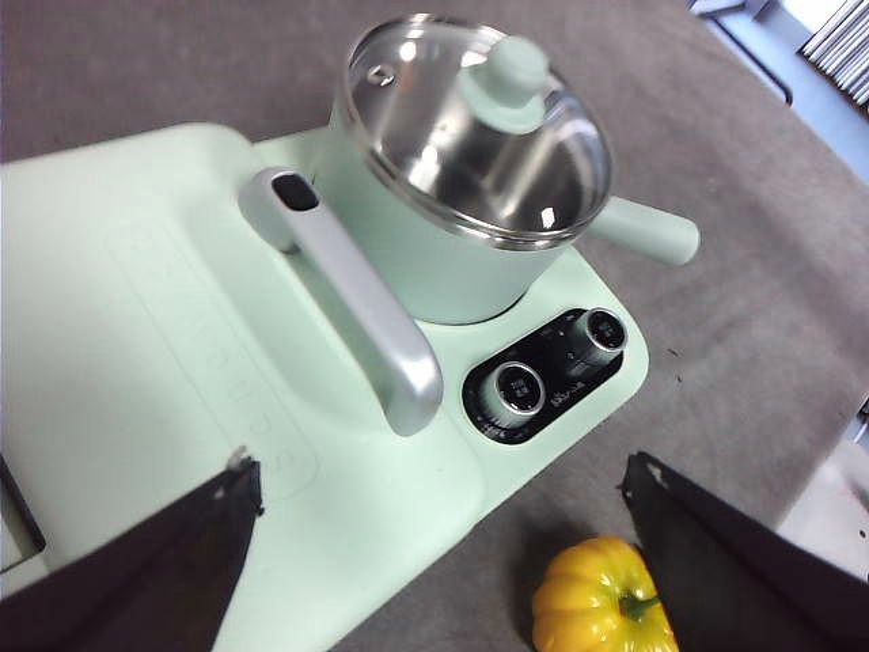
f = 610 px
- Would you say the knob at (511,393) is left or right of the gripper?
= right
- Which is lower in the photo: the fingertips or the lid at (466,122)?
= the fingertips
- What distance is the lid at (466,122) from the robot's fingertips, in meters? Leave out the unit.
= 0.230
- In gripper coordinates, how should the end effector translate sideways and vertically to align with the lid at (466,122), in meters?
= right: 0.010, then up: 0.058
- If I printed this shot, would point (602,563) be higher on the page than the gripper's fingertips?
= no
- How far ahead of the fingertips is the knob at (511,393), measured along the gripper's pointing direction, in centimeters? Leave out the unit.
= 19.7
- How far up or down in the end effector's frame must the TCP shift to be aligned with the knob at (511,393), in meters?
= down: 0.081
